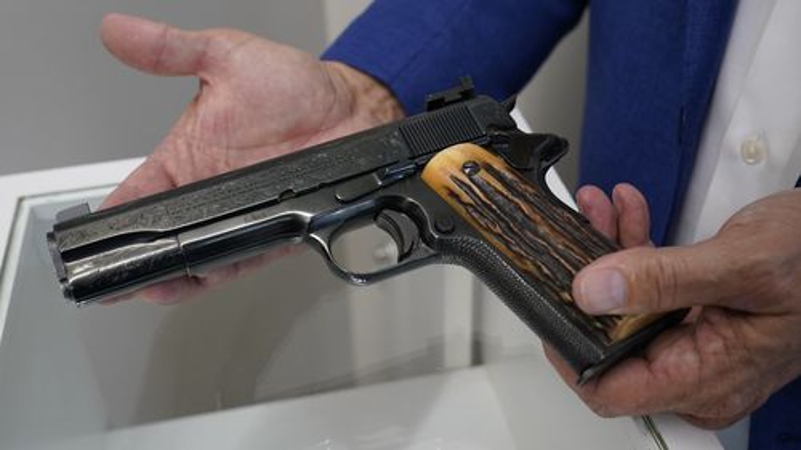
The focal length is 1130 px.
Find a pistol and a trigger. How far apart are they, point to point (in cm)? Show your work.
Pistol: at (393, 189), depth: about 46.8 cm
Trigger: at (399, 231), depth: about 46.6 cm
Difference across the image: about 1.7 cm
Depth difference = 46.8 - 46.6 = 0.2 cm
Distance = sqrt(difference across the image^2 + depth difference^2) = sqrt(1.7^2 + 0.2^2) = 1.7 cm
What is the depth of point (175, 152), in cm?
52.7
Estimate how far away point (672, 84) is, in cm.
52.1
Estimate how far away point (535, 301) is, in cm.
42.3
